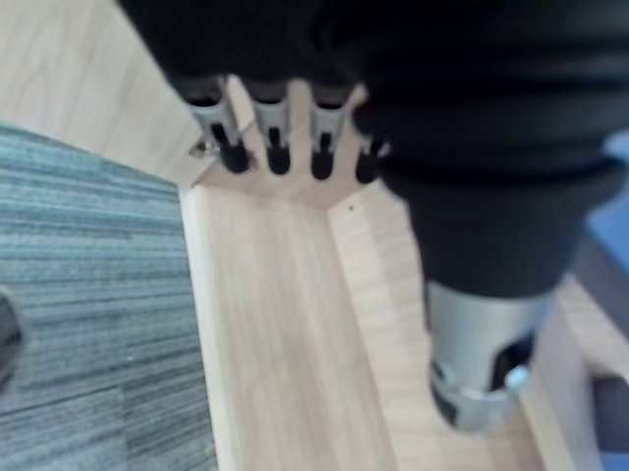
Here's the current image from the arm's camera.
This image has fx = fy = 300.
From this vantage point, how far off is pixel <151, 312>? Approximately 468 millimeters.
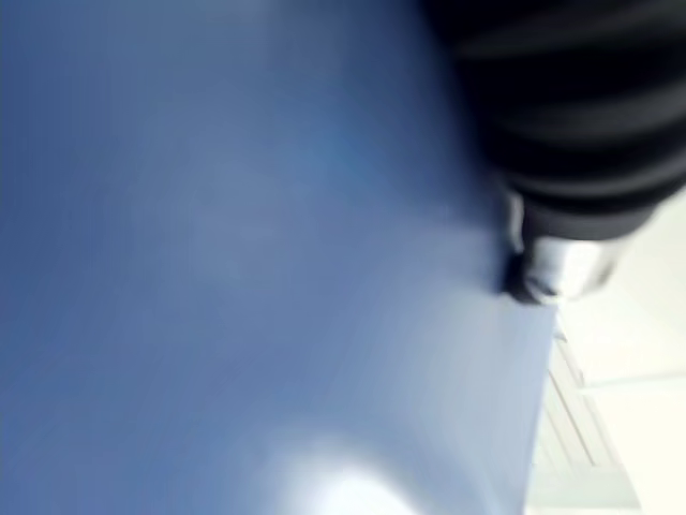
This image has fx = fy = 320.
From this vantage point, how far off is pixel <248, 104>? Approximately 74 millimeters.
